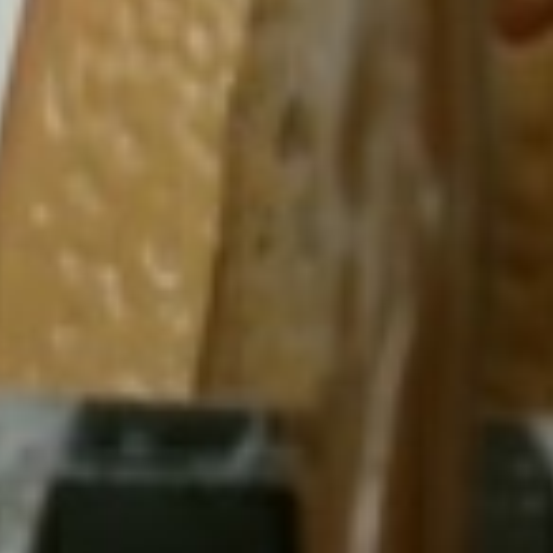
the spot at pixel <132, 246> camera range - 11.2 cm
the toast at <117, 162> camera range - 11.2 cm
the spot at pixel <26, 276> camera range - 12.2 cm
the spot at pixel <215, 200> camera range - 10.6 cm
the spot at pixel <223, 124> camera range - 10.3 cm
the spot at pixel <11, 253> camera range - 12.3 cm
